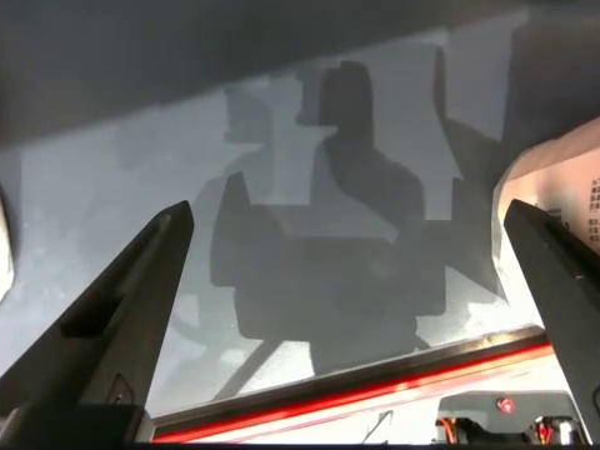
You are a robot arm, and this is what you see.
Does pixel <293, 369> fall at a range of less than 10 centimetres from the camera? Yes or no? no
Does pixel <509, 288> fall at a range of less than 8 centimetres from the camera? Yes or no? no
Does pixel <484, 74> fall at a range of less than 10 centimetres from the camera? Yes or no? no
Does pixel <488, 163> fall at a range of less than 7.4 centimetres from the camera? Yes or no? no
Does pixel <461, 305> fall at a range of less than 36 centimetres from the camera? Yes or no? yes
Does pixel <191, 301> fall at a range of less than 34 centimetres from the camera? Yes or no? yes
